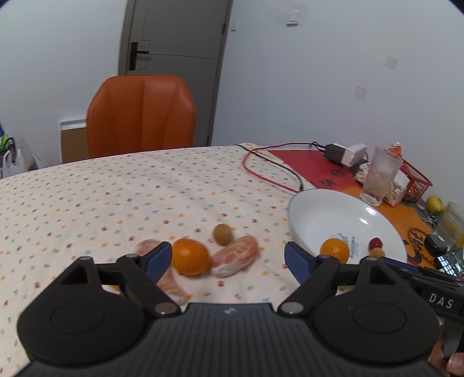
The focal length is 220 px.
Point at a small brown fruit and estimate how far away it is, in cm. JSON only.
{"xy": [222, 233], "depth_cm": 26.5}
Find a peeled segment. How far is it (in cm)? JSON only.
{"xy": [235, 255], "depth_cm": 23.1}
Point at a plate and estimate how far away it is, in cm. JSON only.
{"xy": [319, 203], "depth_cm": 34.7}
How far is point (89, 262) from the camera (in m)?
0.081
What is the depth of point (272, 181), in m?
0.411
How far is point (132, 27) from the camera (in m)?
1.165
